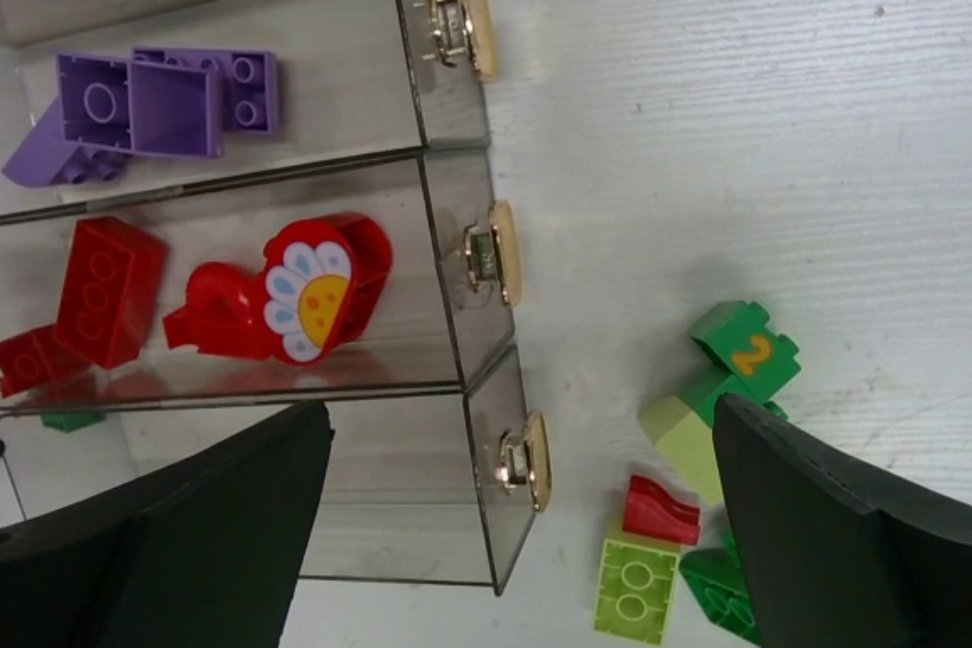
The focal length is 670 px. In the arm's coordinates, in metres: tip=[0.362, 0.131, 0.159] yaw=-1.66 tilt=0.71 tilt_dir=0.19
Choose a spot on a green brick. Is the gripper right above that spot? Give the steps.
Green brick: at (638, 566)
Spot straight below the gripper: (605, 310)
Error right in the image ≈ 0.017 m
Error up in the image ≈ -0.105 m
Image right, in the arm's axes = (cos(yaw), sin(yaw)) = (cos(-1.66), sin(-1.66)) = (-0.089, -0.996)
Image up, in the arm's axes = (-sin(yaw), cos(yaw)) = (0.996, -0.089)
Move = error right × image right + error up × image up = 0.017 × (-0.089, -0.996) + (-0.105) × (0.996, -0.089) = (-0.106, -0.008) m
Target = tip + move = (0.362, 0.131) + (-0.106, -0.008) = (0.256, 0.123) m
Length of the move = √((-0.106)² + (-0.008)²) = 0.106 m
Lined up (within 0.02 m)? 0.106 ≥ 0.02, so no
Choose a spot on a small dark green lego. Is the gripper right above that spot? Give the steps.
Small dark green lego: at (711, 572)
Spot straight below the gripper: (605, 310)
Error right in the image ≈ 0.047 m
Error up in the image ≈ -0.107 m
Image right, in the arm's axes = (cos(yaw), sin(yaw)) = (cos(-1.66), sin(-1.66)) = (-0.089, -0.996)
Image up, in the arm's axes = (-sin(yaw), cos(yaw)) = (0.996, -0.089)
Move = error right × image right + error up × image up = 0.047 × (-0.089, -0.996) + (-0.107) × (0.996, -0.089) = (-0.111, -0.037) m
Target = tip + move = (0.362, 0.131) + (-0.111, -0.037) = (0.251, 0.094) m
Length of the move = √((-0.111)² + (-0.037)²) = 0.117 m
Lined up (within 0.02 m)? 0.117 ≥ 0.02, so no
